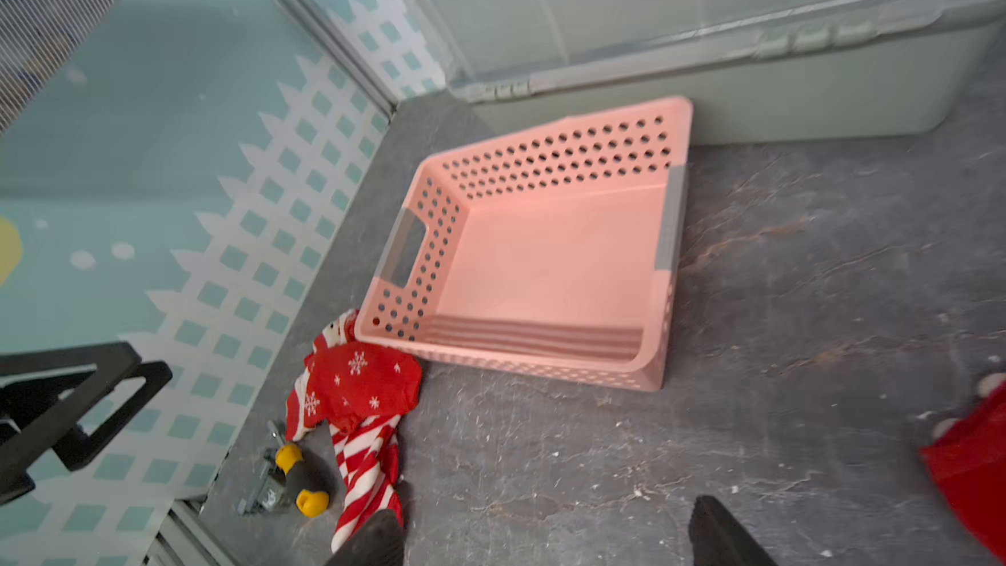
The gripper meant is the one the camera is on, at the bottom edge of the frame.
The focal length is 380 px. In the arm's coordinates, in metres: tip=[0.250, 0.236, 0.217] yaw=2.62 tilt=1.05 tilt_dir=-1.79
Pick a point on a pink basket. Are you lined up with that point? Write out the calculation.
Pink basket: at (531, 283)
Where the gripper would land if lowered straight down: (686, 549)
Error right in the picture ≈ -0.113 m
Error up in the picture ≈ 0.225 m
Picture right, in the arm's axes = (cos(yaw), sin(yaw)) = (cos(2.62), sin(2.62)) = (-0.867, 0.498)
Picture up, in the arm's axes = (-sin(yaw), cos(yaw)) = (-0.498, -0.867)
Move = error right * picture right + error up * picture up = -0.113 * (-0.867, 0.498) + 0.225 * (-0.498, -0.867) = (-0.014, -0.251) m
Goal = tip + move = (0.250, 0.236) + (-0.014, -0.251) = (0.236, -0.015) m
Length of the move = sqrt((-0.014)^2 + (-0.251)^2) = 0.251 m
Lined up (within 0.02 m)? 0.251 >= 0.02, so no
